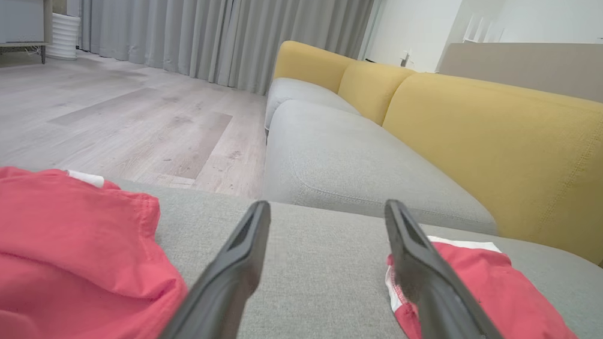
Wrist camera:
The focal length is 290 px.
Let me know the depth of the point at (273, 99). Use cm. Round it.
187 cm

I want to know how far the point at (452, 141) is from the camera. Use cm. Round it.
102 cm

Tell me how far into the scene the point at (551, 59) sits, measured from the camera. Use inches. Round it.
41 in

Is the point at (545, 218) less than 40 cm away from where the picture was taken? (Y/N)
N

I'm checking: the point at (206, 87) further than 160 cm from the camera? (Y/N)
Y

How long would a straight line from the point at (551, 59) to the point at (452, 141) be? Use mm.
517 mm

